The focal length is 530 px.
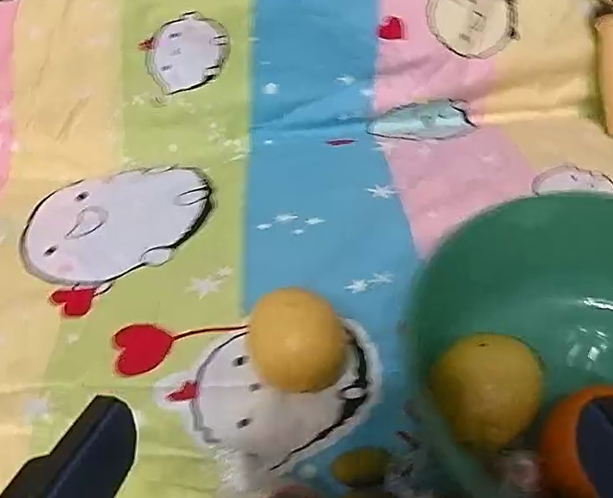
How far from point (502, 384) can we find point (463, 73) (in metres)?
0.351

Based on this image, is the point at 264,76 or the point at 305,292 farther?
the point at 264,76

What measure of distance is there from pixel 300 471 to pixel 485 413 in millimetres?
94

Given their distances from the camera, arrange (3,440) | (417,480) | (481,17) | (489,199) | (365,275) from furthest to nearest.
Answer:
1. (481,17)
2. (489,199)
3. (365,275)
4. (3,440)
5. (417,480)

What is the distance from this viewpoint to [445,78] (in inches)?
18.84

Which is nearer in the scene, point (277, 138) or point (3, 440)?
point (3, 440)

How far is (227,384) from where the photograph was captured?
0.943 ft

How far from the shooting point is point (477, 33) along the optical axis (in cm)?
46.0

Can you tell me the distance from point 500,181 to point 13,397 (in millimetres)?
392

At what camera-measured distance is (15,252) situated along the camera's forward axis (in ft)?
1.264

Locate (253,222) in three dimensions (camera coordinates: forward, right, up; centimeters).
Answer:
(39.6, -4.0, 2.0)

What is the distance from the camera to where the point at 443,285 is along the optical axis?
0.251 metres

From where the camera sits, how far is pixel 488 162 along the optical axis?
0.434m

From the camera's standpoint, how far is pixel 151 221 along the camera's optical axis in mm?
404

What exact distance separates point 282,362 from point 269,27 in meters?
0.332

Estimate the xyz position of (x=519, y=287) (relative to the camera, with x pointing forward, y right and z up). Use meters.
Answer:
(0.290, 0.124, -0.023)

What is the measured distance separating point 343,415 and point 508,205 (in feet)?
0.467

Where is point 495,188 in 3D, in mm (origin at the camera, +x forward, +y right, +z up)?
(401, 150, 49)

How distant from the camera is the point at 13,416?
10.66 inches

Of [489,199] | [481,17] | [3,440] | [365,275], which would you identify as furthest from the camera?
[481,17]

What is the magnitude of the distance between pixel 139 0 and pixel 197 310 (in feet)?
1.026

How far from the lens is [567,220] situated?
10.93 inches

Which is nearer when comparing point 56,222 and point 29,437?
point 29,437
